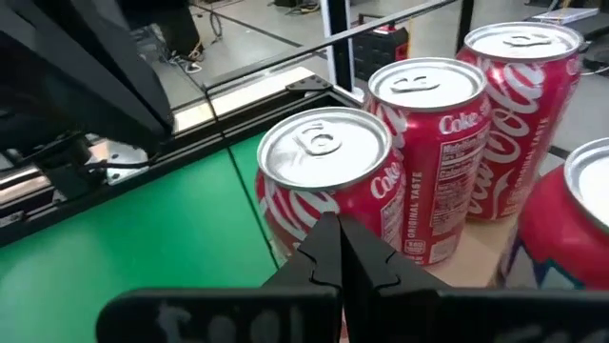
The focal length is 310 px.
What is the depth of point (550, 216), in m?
0.095
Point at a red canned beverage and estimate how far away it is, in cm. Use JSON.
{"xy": [428, 100], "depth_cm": 14.2}
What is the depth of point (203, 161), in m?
0.429
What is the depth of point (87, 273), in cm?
30.8
